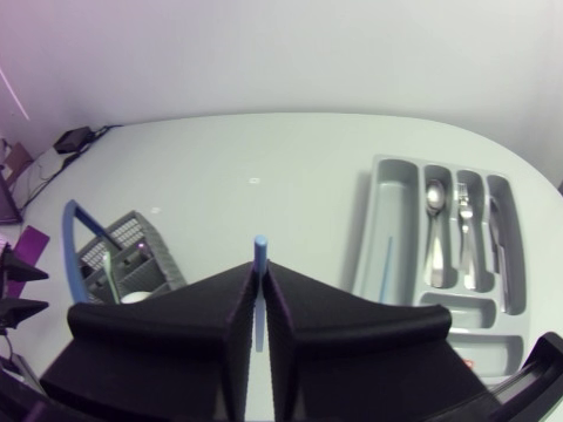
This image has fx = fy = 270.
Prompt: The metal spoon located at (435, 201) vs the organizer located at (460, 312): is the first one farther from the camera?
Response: Yes

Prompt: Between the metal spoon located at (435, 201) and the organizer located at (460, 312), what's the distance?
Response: The distance is about 198 millimetres.

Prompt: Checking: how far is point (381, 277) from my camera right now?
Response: 372 millimetres from the camera.

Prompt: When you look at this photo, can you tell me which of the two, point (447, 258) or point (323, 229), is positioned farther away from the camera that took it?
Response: point (323, 229)

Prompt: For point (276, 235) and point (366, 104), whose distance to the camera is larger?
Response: That's point (366, 104).

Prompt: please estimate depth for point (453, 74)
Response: I'd say 482 millimetres.

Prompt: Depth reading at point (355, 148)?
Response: The camera is 558 millimetres from point (355, 148).

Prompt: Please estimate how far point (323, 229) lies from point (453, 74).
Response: About 496 millimetres, straight-line.

